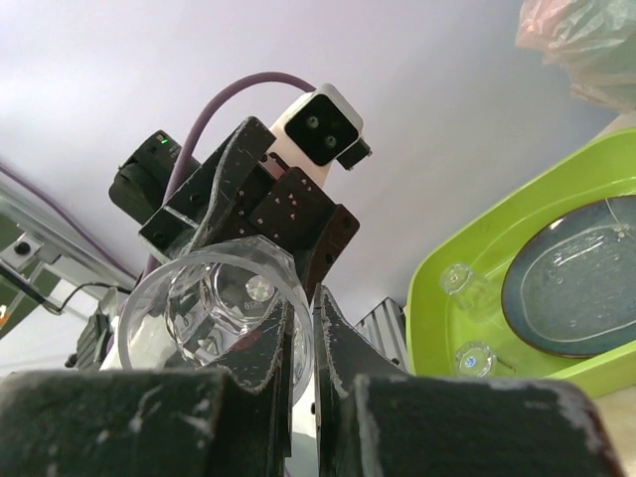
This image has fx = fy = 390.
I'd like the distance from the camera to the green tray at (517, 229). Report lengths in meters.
About 0.551 m.

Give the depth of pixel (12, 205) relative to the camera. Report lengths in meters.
About 0.653 m.

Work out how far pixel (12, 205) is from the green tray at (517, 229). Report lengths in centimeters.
About 81.0 cm.

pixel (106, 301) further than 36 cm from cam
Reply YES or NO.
YES.

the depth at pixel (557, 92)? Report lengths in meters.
About 0.612 m.

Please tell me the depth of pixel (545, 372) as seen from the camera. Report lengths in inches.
About 16.5 in.

